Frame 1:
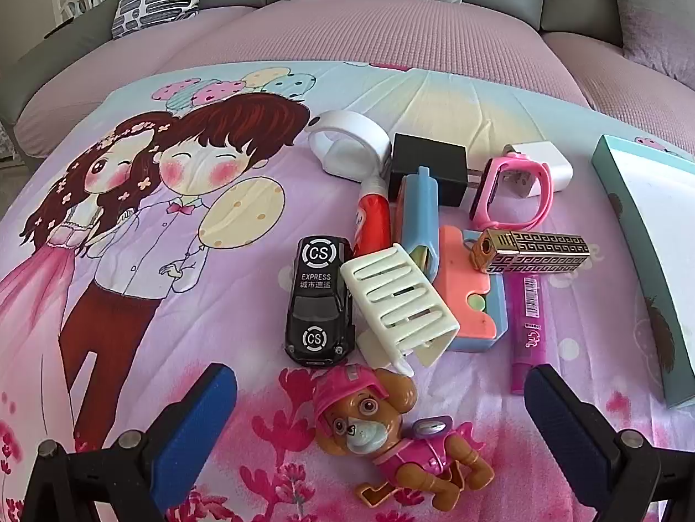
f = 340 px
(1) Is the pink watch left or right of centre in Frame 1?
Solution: right
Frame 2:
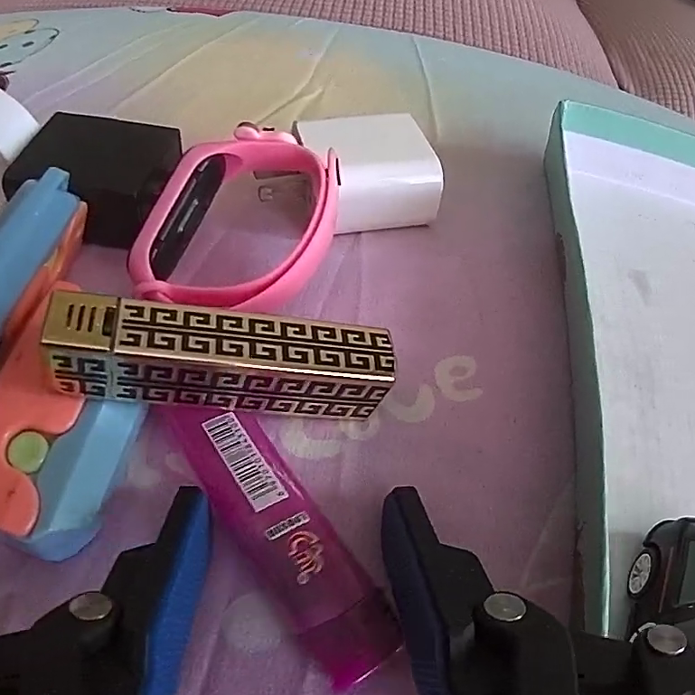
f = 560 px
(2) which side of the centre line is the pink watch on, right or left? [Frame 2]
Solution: left
